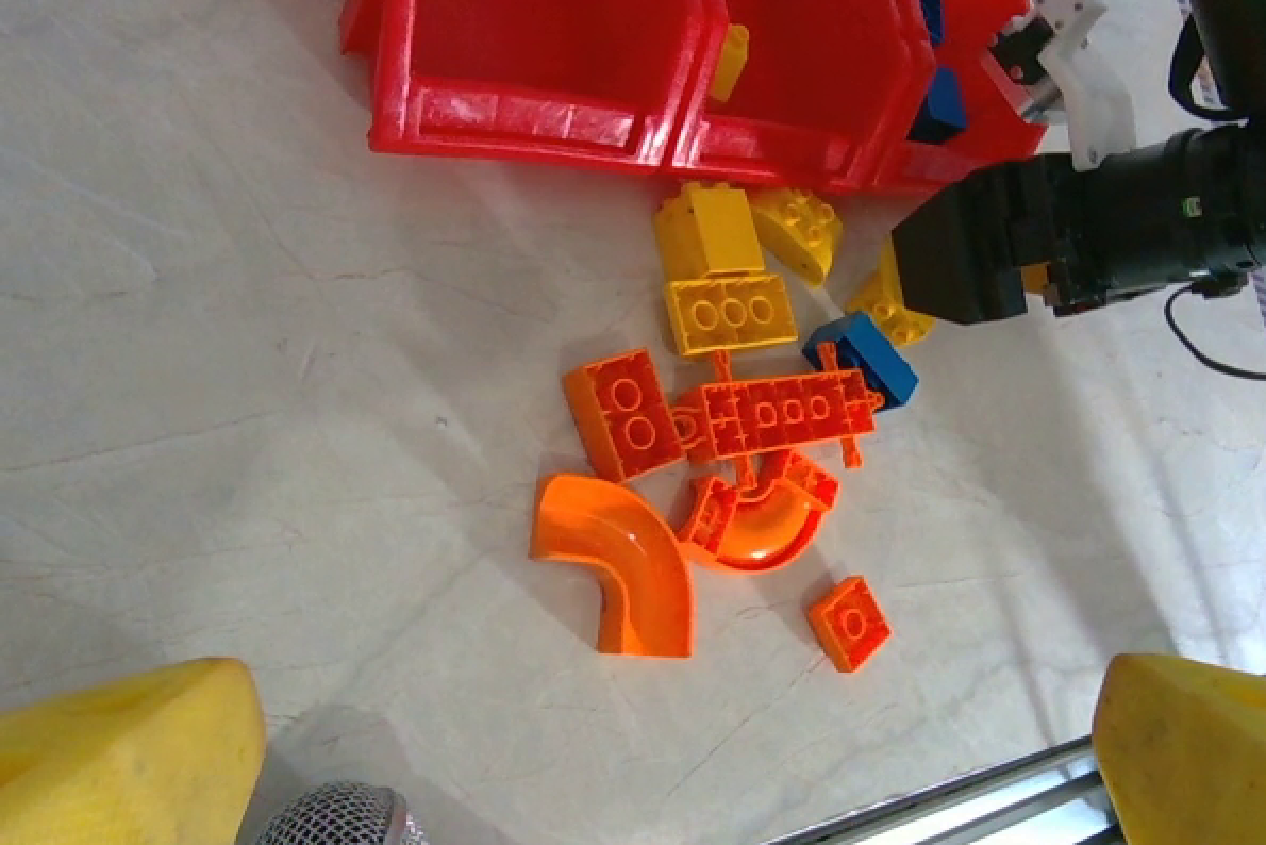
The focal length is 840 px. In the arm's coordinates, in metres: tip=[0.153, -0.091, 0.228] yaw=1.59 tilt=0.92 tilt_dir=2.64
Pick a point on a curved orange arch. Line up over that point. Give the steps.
Curved orange arch: pixel (592, 522)
Going straight down, the gripper lands at: (305, 674)
Error right in the picture ~ 0.094 m
Error up in the picture ~ 0.053 m
Picture right, in the arm's axes = (cos(yaw), sin(yaw)) = (cos(1.59), sin(1.59)) = (-0.019, 1.000)
Picture up, in the arm's axes = (-sin(yaw), cos(yaw)) = (-1.000, -0.019)
Move = error right * picture right + error up * picture up = 0.094 * (-0.019, 1.000) + 0.053 * (-1.000, -0.019) = (-0.055, 0.093) m
Goal = tip + move = (0.153, -0.091) + (-0.055, 0.093) = (0.098, 0.002) m
Distance to move = sqrt((-0.055)**2 + 0.093**2) = 0.108 m
Lined up to begin with (within 0.02 m)? 0.108 >= 0.02, so no
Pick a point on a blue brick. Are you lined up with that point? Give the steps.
Blue brick: pixel (862, 350)
Going straight down, the gripper lands at: (305, 674)
Error right in the picture ~ 0.225 m
Error up in the picture ~ 0.142 m
Picture right, in the arm's axes = (cos(yaw), sin(yaw)) = (cos(1.59), sin(1.59)) = (-0.019, 1.000)
Picture up, in the arm's axes = (-sin(yaw), cos(yaw)) = (-1.000, -0.019)
Move = error right * picture right + error up * picture up = 0.225 * (-0.019, 1.000) + 0.142 * (-1.000, -0.019) = (-0.146, 0.222) m
Goal = tip + move = (0.153, -0.091) + (-0.146, 0.222) = (0.007, 0.131) m
Distance to move = sqrt((-0.146)**2 + 0.222**2) = 0.266 m
Lined up (within 0.02 m)? 0.266 >= 0.02, so no
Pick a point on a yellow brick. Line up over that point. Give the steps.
Yellow brick: pixel (796, 224)
Going straight down, the gripper lands at: (305, 674)
Error right in the picture ~ 0.197 m
Error up in the picture ~ 0.204 m
Picture right, in the arm's axes = (cos(yaw), sin(yaw)) = (cos(1.59), sin(1.59)) = (-0.019, 1.000)
Picture up, in the arm's axes = (-sin(yaw), cos(yaw)) = (-1.000, -0.019)
Move = error right * picture right + error up * picture up = 0.197 * (-0.019, 1.000) + 0.204 * (-1.000, -0.019) = (-0.208, 0.193) m
Goal = tip + move = (0.153, -0.091) + (-0.208, 0.193) = (-0.055, 0.102) m
Distance to move = sqrt((-0.208)**2 + 0.193**2) = 0.284 m
Lined up to begin with (within 0.02 m)? 0.284 >= 0.02, so no
